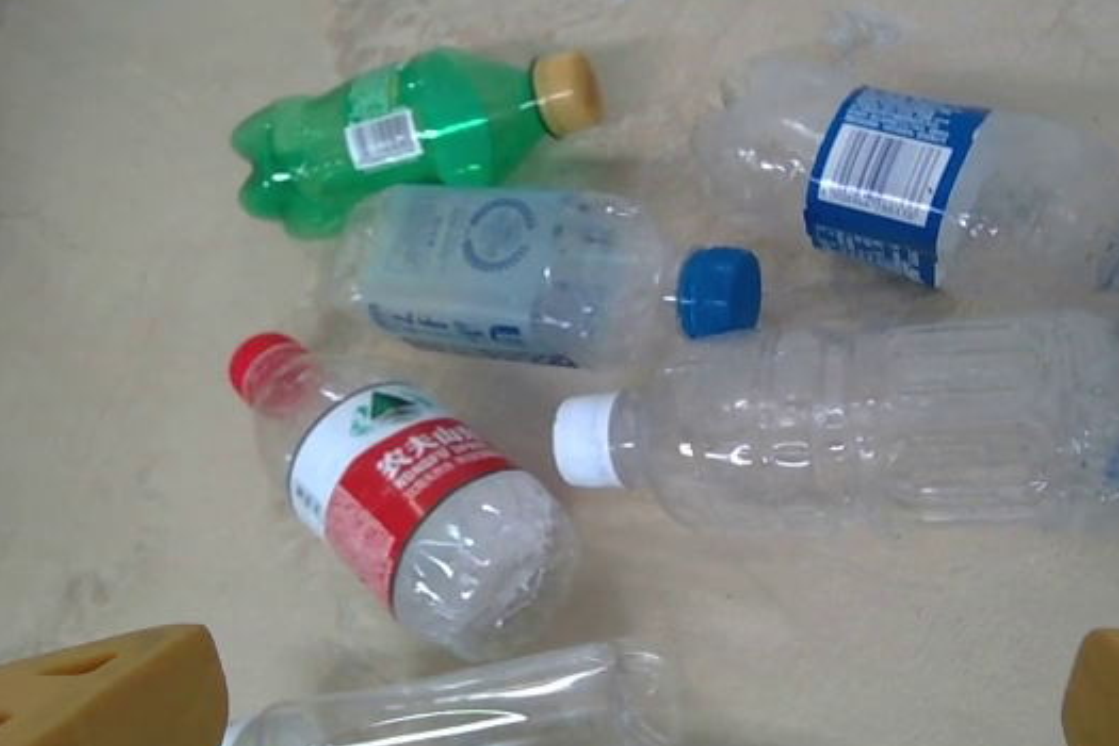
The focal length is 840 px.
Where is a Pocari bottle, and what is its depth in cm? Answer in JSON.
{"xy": [998, 207], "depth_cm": 23.3}
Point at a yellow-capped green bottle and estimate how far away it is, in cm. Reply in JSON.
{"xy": [450, 114], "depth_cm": 32.4}
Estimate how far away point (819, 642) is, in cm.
26.2
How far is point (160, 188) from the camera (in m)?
0.466
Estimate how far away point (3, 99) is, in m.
0.566
